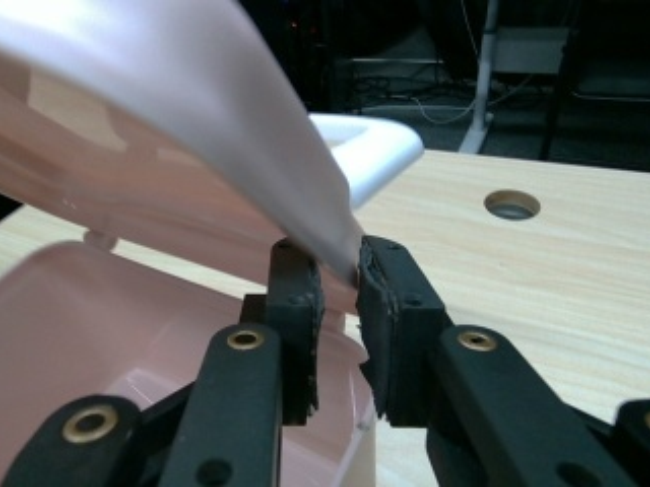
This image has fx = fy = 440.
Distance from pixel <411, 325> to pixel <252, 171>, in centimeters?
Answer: 3.6
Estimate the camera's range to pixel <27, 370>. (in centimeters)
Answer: 25.4
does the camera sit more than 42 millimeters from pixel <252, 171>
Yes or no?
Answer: yes
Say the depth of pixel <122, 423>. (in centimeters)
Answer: 5.2
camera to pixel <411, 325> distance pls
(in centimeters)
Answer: 7.4
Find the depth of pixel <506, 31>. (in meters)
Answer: 1.445
